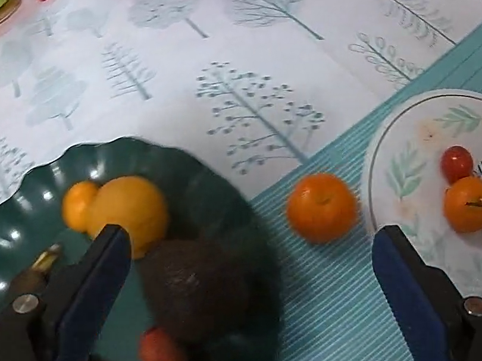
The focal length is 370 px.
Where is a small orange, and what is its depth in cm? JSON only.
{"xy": [468, 204], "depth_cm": 20.9}
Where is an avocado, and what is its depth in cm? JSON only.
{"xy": [199, 288], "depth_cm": 18.0}
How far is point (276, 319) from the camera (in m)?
0.193
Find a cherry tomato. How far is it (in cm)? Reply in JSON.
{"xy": [456, 163], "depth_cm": 23.7}
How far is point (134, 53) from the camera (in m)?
0.349
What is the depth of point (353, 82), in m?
0.307
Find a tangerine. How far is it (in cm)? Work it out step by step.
Pixel: (321, 207)
Edges: (296, 184), (346, 234)
Span in pixels = √((346 − 296)² + (234 − 184)²) = 71 px
Physical span ≈ 4.6 cm
Depth = focal length × physical span ÷ span in pixels = 370 × 4.6 ÷ 71 = 24.0 cm
